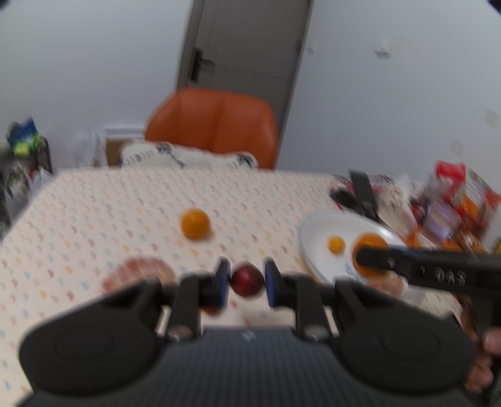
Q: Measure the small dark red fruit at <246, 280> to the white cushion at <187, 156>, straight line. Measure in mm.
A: 659 mm.
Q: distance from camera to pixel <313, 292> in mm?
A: 87 mm.
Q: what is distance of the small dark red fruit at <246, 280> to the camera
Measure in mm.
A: 133 mm.
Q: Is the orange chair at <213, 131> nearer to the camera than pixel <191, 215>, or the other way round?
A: Pixel <191, 215>.
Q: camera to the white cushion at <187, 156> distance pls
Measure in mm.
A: 726 mm.
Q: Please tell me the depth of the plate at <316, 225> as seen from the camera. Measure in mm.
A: 340 mm.
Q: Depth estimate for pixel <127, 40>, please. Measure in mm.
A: 1092 mm.
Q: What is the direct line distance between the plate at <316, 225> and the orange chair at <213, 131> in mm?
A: 611 mm.
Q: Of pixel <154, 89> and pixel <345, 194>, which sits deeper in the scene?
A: Pixel <154, 89>.
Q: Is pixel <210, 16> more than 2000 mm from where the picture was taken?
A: Nope.
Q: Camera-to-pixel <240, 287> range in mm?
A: 133 mm.
